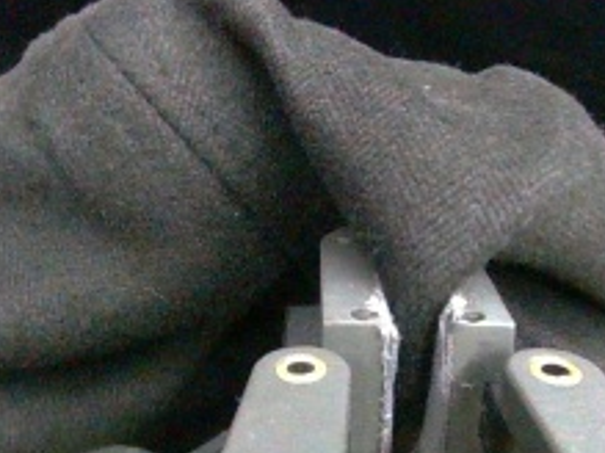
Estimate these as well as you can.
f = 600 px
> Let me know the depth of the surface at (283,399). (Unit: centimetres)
About 6.6 cm.
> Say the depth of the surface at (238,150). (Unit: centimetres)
About 9.4 cm.
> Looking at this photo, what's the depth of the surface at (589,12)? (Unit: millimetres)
About 904 mm.
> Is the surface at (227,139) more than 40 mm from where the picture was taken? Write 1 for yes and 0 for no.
1
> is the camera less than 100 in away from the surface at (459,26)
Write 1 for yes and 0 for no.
1
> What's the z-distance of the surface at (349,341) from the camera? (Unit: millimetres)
About 79 mm.
